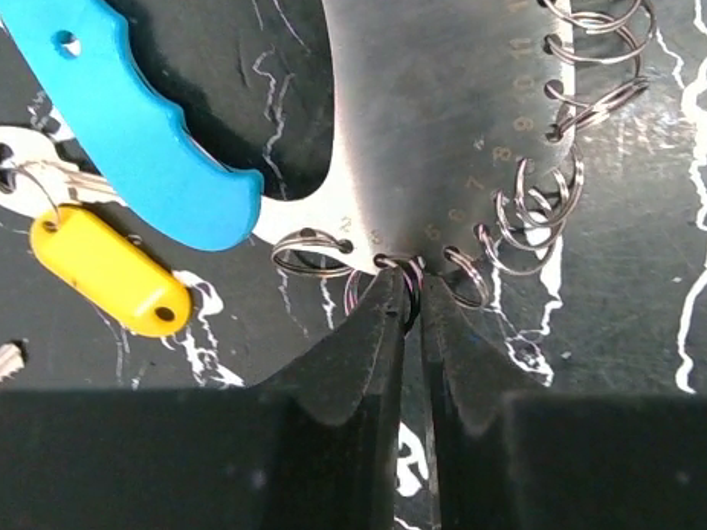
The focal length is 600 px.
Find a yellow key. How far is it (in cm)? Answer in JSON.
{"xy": [75, 246], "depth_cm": 16.4}
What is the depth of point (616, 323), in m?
0.169
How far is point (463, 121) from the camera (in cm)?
13.9
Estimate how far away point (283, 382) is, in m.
0.080
